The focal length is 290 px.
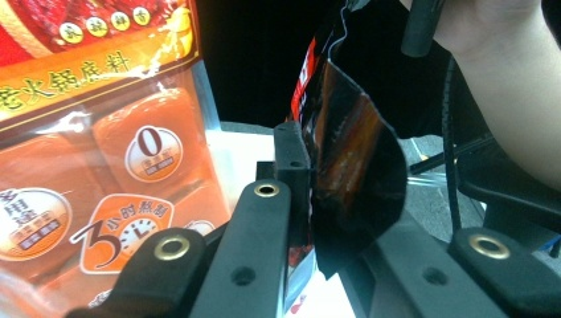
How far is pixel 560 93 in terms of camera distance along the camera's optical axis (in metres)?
0.26

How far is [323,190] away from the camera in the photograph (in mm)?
79

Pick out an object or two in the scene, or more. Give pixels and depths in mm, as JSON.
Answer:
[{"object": "pouch", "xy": [99, 133], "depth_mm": 151}, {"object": "smaller dark red packet", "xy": [355, 179], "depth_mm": 64}]

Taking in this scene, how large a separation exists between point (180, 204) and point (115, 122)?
7.1cm

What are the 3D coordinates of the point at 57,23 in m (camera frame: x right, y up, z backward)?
(-0.101, 0.062, -0.129)

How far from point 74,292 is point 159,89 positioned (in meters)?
0.12

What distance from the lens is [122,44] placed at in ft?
0.49

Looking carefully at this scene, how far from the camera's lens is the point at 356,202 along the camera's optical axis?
0.06 meters

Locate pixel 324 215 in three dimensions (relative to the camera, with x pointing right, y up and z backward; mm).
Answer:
(12, -15, -78)

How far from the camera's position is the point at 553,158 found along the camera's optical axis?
30.8 cm

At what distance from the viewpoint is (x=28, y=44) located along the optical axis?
0.409 ft

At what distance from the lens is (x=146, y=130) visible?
0.548ft

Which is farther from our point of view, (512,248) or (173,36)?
(173,36)

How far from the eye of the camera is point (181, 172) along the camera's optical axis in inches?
7.65

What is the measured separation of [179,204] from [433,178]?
1.42 meters

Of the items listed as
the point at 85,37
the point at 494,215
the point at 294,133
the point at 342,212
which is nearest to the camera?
the point at 342,212

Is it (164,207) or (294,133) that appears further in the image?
(164,207)
